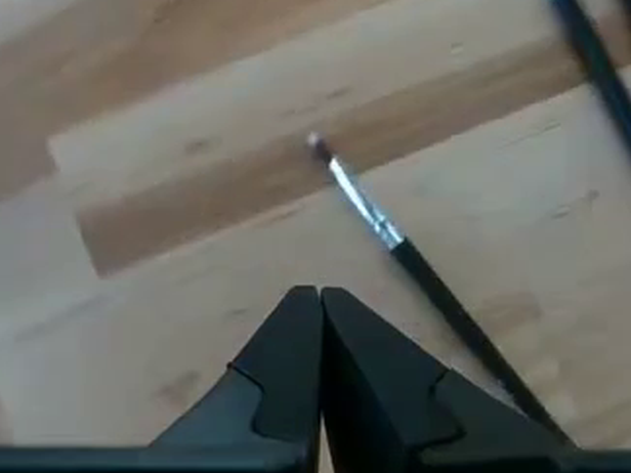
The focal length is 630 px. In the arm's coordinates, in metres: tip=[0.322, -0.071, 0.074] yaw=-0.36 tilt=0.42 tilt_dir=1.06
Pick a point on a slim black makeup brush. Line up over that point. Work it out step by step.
Slim black makeup brush: at (422, 276)
Spot straight below the gripper: (288, 293)
Offset right in the picture ≈ 0.038 m
Offset up in the picture ≈ 0.005 m
Picture right, in the arm's axes = (cos(yaw), sin(yaw)) = (cos(-0.36), sin(-0.36)) = (0.936, -0.352)
Picture up, in the arm's axes = (-sin(yaw), cos(yaw)) = (0.352, 0.936)
Move = offset right × picture right + offset up × picture up = 0.038 × (0.936, -0.352) + 0.005 × (0.352, 0.936) = (0.037, -0.009) m
Target = tip + move = (0.322, -0.071) + (0.037, -0.009) = (0.359, -0.080) m
Distance to move = √(0.037² + (-0.009)²) = 0.038 m
Lined up before the move (within 0.02 m)? 0.038 ≥ 0.02, so no
